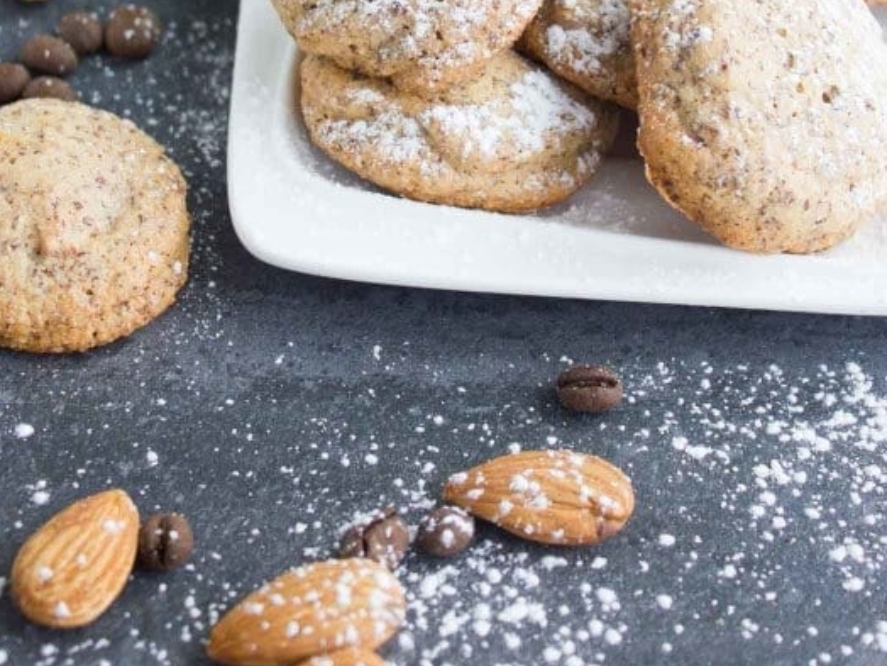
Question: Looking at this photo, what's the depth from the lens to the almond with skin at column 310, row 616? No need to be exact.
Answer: 31 centimeters.

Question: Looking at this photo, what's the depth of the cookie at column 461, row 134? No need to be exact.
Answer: 34 centimeters.

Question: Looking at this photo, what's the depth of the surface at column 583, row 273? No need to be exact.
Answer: 33 centimeters.

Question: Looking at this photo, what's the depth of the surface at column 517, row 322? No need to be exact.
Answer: 35 centimeters.

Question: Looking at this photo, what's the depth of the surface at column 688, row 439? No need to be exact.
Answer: 34 centimeters.

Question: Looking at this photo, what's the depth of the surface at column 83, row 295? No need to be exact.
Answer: 34 centimeters.

